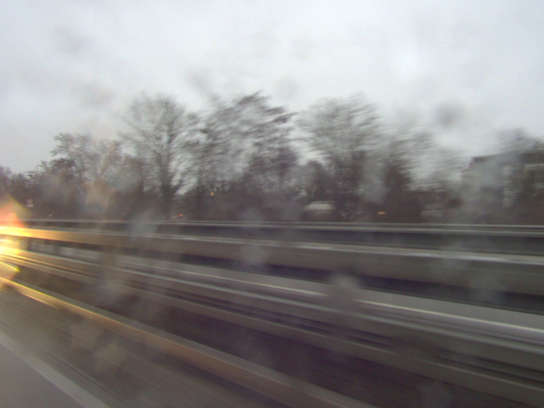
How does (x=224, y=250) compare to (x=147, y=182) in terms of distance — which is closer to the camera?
(x=224, y=250)

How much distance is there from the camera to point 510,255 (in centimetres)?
266

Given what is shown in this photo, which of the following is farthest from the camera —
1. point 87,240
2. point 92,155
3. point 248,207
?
point 92,155

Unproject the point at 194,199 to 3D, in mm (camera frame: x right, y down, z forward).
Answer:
(-6753, -325, 33572)

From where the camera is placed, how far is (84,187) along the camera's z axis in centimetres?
4637

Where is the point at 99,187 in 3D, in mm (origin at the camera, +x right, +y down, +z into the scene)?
(-21126, -1900, 47471)

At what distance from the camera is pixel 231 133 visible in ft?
102

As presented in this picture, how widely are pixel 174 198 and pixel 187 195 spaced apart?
2176 mm

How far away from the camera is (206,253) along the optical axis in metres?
12.6

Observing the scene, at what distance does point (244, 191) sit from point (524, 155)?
2362 cm

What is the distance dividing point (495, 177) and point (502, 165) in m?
1.21

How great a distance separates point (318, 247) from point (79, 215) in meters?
50.7

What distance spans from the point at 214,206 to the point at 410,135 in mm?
17822

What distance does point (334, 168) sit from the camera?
948 inches

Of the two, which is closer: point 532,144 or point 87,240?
point 87,240

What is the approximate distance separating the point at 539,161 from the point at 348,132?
20588mm

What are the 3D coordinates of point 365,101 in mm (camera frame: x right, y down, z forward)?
(409, -435, 1683)

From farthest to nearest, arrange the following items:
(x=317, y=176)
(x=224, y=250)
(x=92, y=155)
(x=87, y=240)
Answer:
1. (x=92, y=155)
2. (x=317, y=176)
3. (x=224, y=250)
4. (x=87, y=240)

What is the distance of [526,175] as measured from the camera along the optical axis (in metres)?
33.3

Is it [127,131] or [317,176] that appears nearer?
[317,176]

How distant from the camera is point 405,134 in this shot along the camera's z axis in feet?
67.5

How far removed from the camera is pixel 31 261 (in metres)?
7.45

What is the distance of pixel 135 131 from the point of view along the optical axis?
105 feet
